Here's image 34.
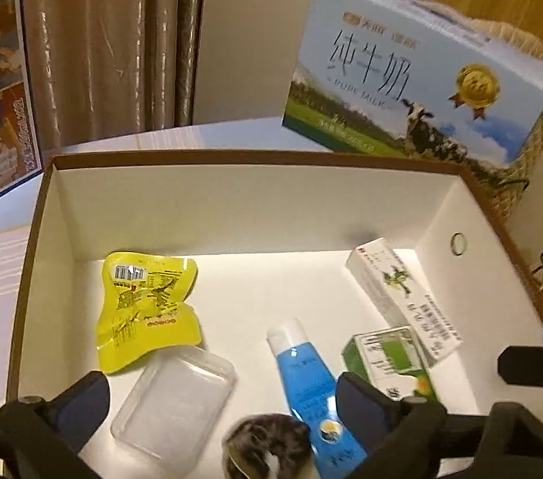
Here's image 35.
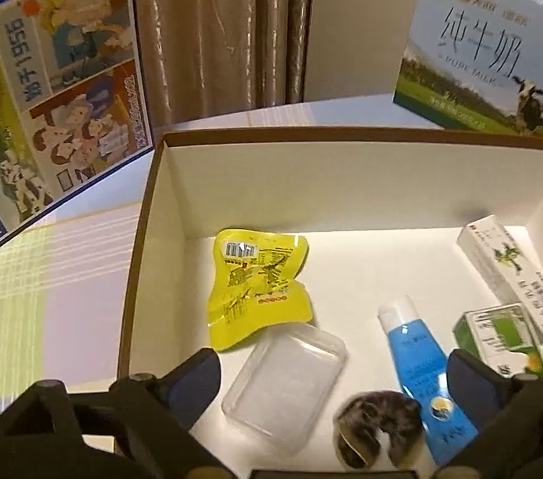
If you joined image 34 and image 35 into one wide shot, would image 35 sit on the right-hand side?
no
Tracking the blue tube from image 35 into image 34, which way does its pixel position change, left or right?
left
